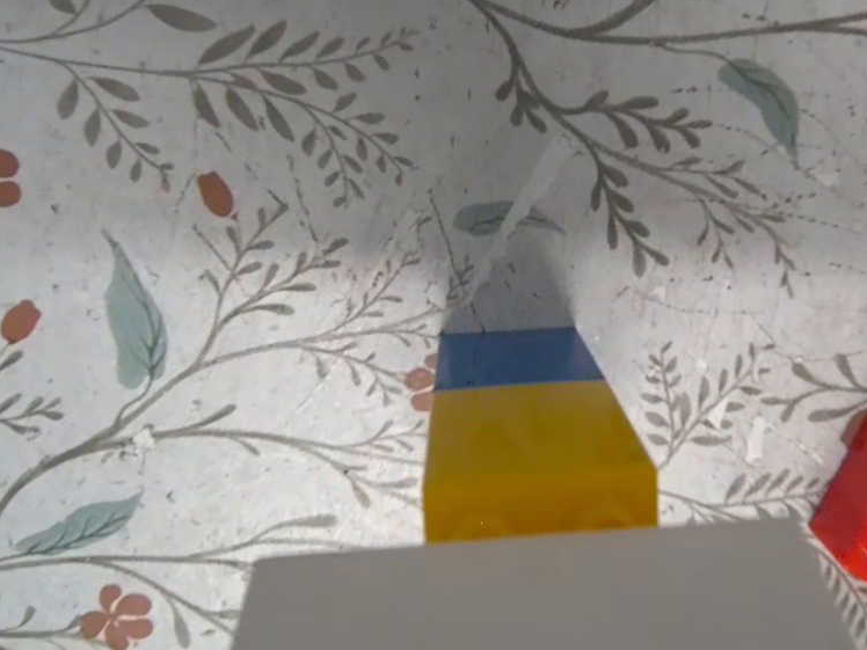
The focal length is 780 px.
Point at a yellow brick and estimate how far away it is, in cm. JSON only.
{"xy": [539, 474], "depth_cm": 11.5}
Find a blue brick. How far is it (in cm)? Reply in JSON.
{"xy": [515, 353], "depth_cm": 16.2}
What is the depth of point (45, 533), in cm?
17.3
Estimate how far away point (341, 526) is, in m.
0.18
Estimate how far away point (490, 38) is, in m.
0.17
